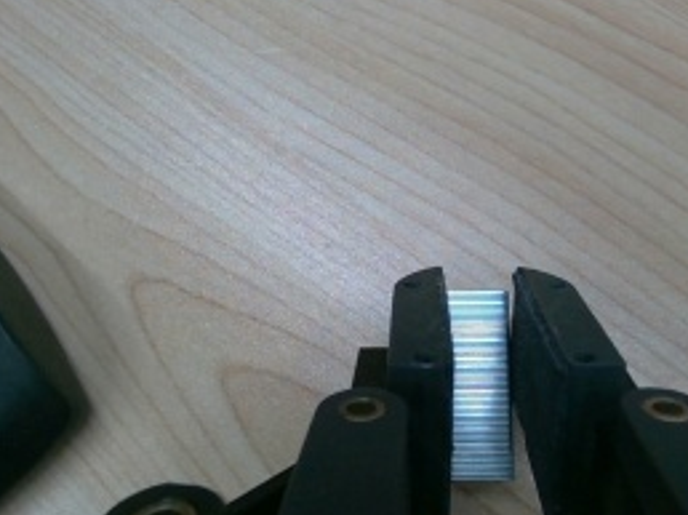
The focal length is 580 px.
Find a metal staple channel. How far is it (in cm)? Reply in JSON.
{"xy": [481, 460], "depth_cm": 9.5}
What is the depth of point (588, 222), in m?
0.126
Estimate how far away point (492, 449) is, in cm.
9.0
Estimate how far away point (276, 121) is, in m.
0.135
